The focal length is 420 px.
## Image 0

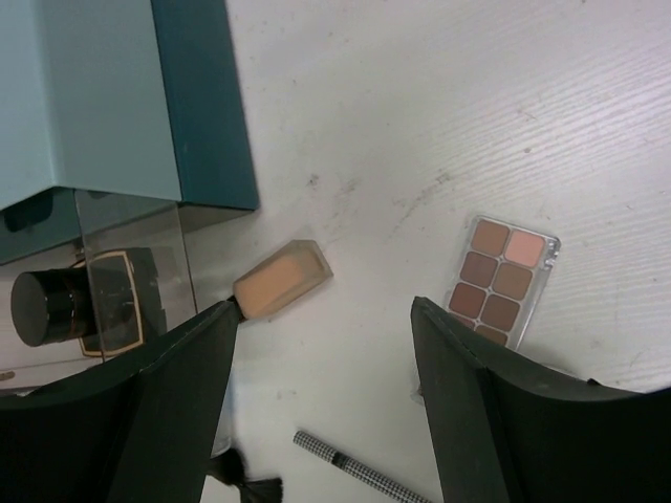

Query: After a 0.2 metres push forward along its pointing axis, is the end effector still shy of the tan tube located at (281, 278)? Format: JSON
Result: {"result": false}
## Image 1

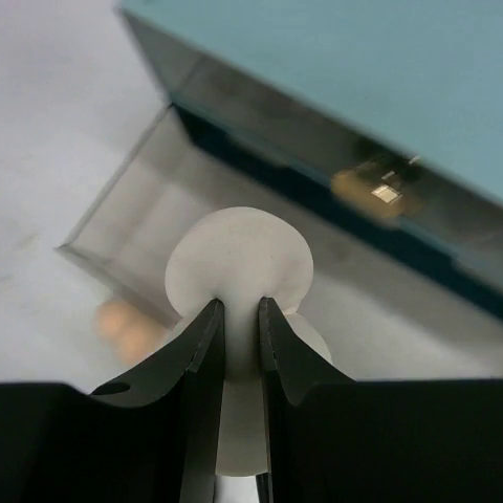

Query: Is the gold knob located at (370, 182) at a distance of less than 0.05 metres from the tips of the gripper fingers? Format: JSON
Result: {"result": false}
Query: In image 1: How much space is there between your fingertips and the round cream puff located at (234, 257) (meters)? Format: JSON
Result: {"result_m": 0.019}
